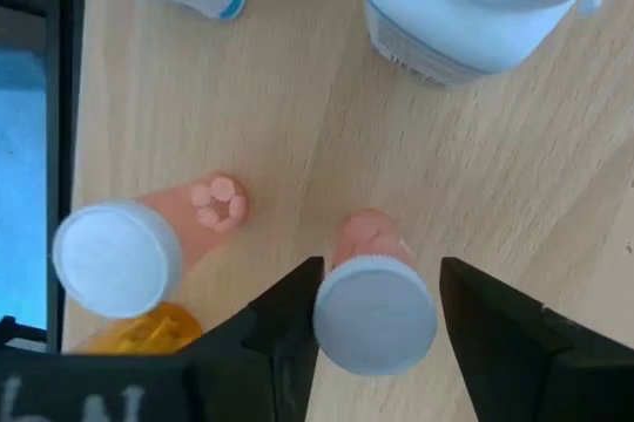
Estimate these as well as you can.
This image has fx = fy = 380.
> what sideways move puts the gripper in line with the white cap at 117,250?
left by 6.2 cm
